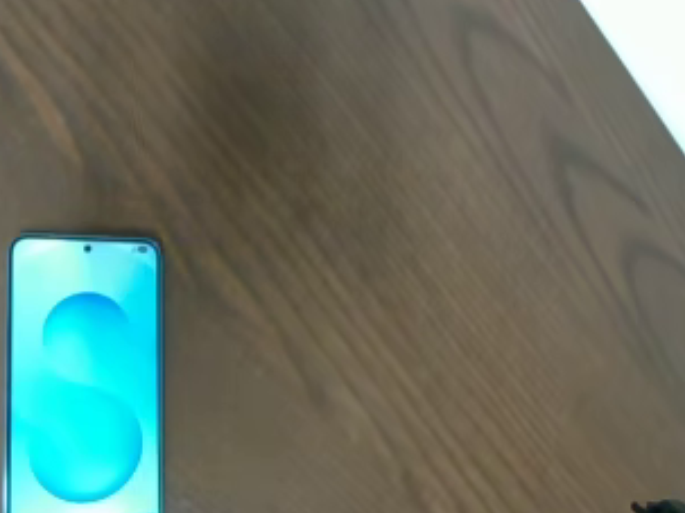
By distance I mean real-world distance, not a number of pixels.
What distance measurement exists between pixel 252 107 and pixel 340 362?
0.146 meters

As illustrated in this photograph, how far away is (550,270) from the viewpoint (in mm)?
495

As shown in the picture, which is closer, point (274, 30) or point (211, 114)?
point (211, 114)

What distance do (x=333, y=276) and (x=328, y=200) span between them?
1.68 inches

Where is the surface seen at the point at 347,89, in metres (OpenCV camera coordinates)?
(0.001, -0.095, 0.425)

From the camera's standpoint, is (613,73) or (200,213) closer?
(200,213)

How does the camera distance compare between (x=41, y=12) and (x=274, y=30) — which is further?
(x=274, y=30)

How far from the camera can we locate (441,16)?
46.9cm

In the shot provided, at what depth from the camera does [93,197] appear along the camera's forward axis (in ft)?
1.120

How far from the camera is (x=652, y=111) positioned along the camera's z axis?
1.861 ft

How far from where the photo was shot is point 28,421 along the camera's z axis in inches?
12.11

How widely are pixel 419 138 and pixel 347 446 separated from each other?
0.186 meters

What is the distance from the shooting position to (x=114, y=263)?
13.16 inches

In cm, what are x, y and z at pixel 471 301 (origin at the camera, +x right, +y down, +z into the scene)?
(7.7, 2.8, 45.7)

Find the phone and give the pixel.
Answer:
(87, 401)

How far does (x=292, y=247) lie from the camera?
15.58 inches

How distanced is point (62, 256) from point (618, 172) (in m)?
0.391

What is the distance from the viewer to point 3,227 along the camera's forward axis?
1.043 ft
